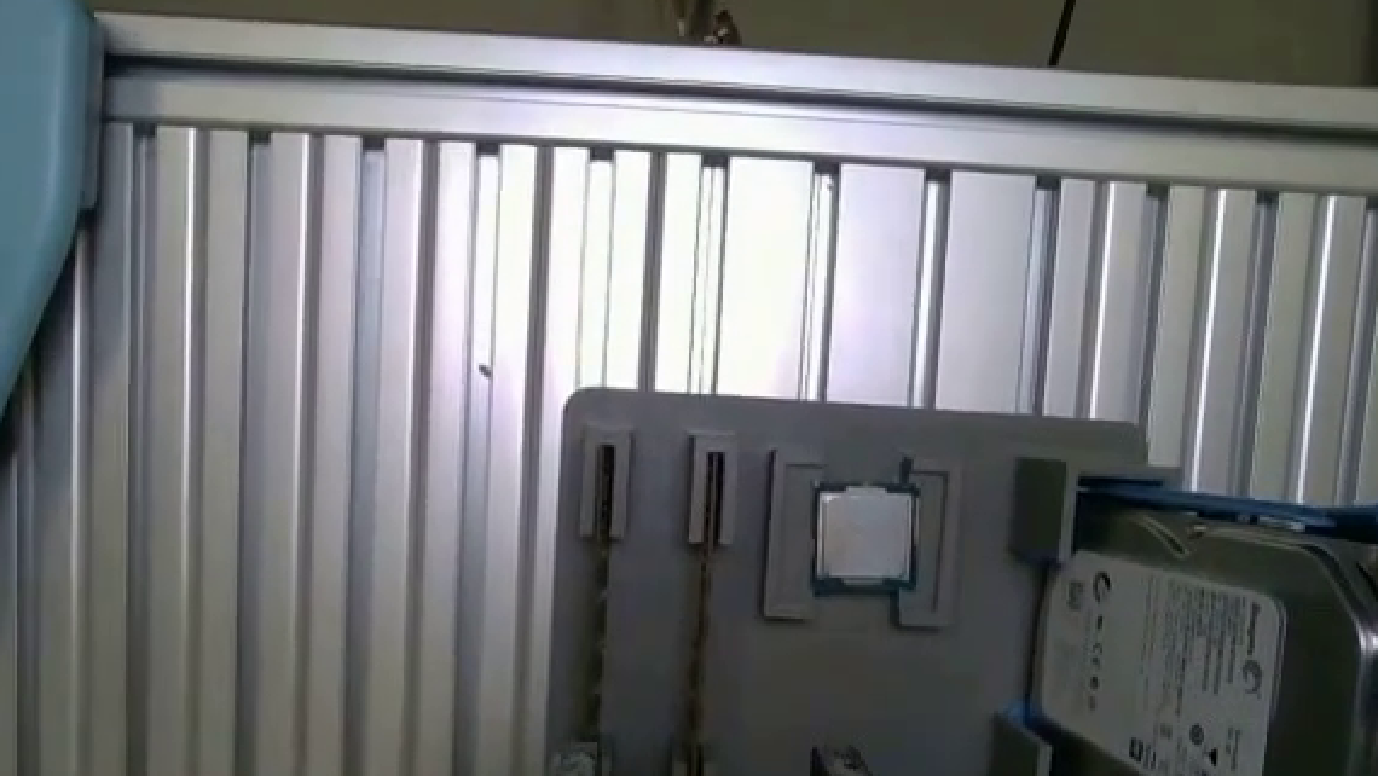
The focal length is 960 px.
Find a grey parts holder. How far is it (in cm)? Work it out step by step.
Position in the image: (692, 494)
Opposite edges: (554, 663), (1025, 692)
Size in pixels = sqrt((1025 - 554)^2 + (692 - 663)^2) = 472 px
True size: about 16.9 cm
Distance = focal length * true size / size in pixels = 960 * 16.9 / 472 = 34.4 cm
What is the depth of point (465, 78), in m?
0.33
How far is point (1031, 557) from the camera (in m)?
0.34
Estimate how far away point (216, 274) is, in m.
0.33
